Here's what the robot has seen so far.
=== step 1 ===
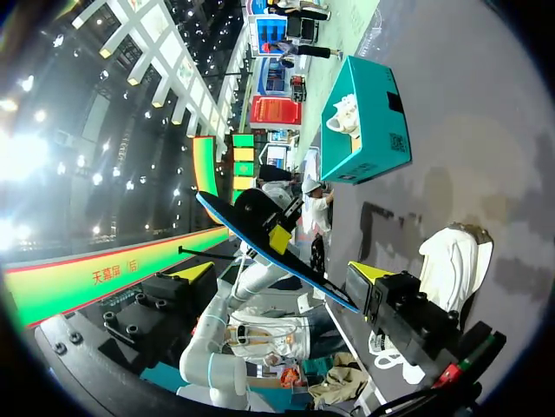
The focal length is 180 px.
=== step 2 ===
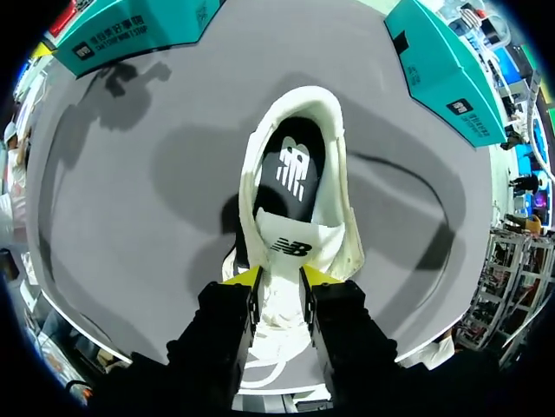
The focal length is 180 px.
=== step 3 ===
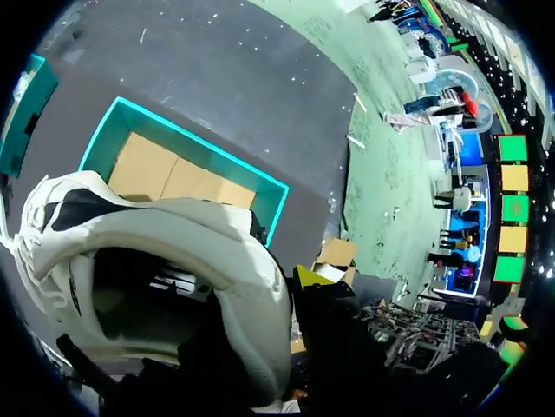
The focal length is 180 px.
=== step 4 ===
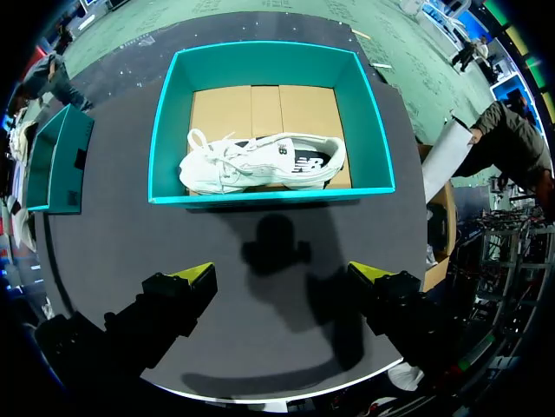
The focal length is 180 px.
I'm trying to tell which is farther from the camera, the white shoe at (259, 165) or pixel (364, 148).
pixel (364, 148)
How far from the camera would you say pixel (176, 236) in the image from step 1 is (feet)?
approx. 21.8 ft
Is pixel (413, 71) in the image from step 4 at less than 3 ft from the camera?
no
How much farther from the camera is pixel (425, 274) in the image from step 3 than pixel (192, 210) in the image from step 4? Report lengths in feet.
12.6 ft
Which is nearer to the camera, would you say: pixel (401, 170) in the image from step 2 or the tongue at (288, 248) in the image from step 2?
the tongue at (288, 248) in the image from step 2
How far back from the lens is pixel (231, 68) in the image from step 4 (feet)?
approx. 1.0 ft
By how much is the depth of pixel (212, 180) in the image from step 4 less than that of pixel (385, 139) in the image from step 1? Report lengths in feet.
0.2 ft
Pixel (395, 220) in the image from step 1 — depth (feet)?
approx. 1.3 ft
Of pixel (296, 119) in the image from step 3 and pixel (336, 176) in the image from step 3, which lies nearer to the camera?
pixel (296, 119) in the image from step 3
